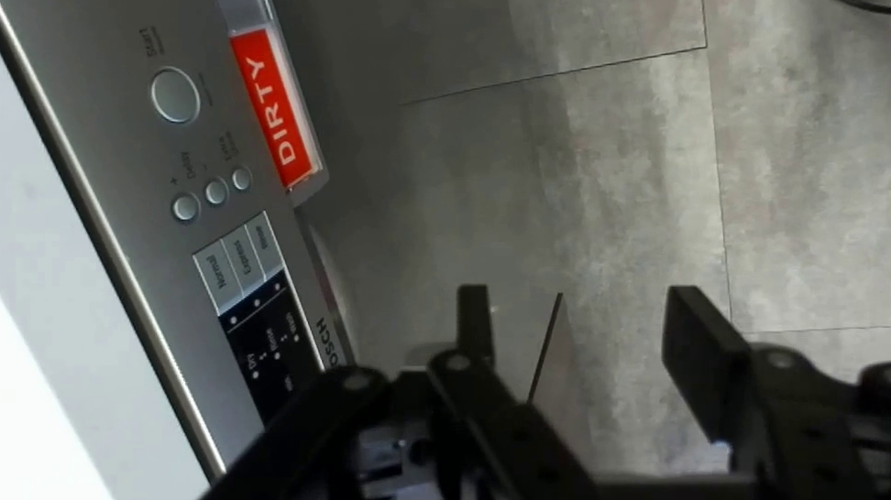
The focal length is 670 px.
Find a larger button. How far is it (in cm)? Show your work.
Location: (175, 94)
Opposite edges: (169, 68), (180, 124)
Span in the image = √((180 − 169)² + (124 − 68)²) = 57 px
True span ≈ 2.2 cm
Distance = focal length × true span / span in the image = 670 × 2.2 / 57 = 25.9 cm
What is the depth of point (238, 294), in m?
0.289
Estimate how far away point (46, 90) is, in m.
0.222
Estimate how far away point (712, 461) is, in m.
1.142
